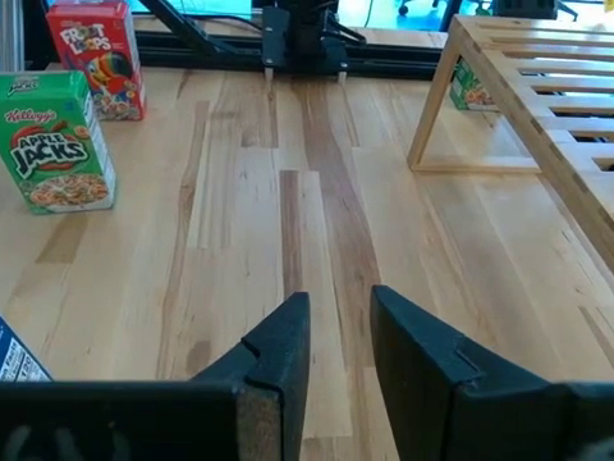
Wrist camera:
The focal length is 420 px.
The scene depth at point <178, 32> is 22.1 inches.
When point <394, 313> and point <312, 423> are compared by camera distance, the farther is point <312, 423>.
Point <22, 228> has a depth from the camera of 14.8 inches.
The range from the camera to point <331, 119> is 21.5 inches.
By my estimate, point <511, 416> is 1.8 inches from the camera.
The distance from the camera to point <531, 181> is 19.5 inches.
In the real scene, point <331, 119> and point <394, 313> are separated by 19.2 inches, point to point.
